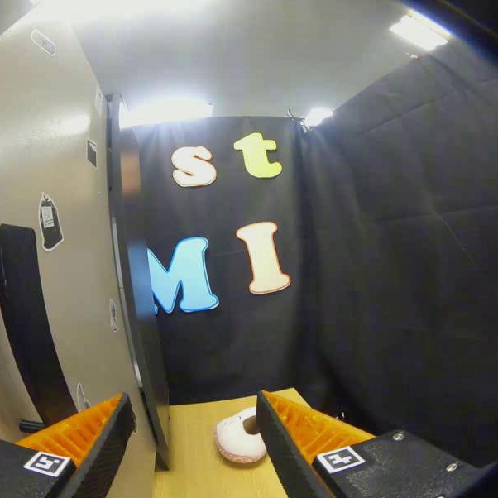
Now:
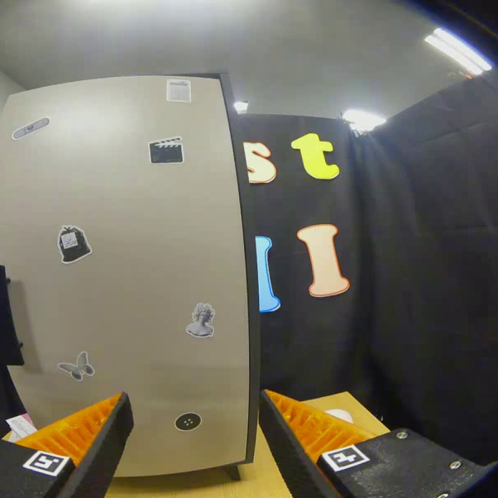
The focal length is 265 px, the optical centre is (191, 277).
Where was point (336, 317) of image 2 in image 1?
[278, 313]
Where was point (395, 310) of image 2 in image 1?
[341, 304]
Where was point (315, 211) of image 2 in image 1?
[255, 209]
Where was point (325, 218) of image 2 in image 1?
[265, 216]
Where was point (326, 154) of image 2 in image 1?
[269, 152]
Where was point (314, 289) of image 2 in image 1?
[254, 287]
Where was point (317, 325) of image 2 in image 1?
[259, 322]
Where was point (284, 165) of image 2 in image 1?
[225, 167]
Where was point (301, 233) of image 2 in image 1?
[240, 232]
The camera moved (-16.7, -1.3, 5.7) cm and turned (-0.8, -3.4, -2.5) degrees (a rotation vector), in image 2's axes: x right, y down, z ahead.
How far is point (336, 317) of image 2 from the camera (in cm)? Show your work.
Same point in image 1: (278, 313)
Lens distortion: too large to triangulate
Depth by eye ≈ 89.7 cm
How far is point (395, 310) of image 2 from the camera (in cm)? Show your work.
Same point in image 1: (341, 304)
Lens distortion: too large to triangulate
Depth by eye ≈ 76.5 cm
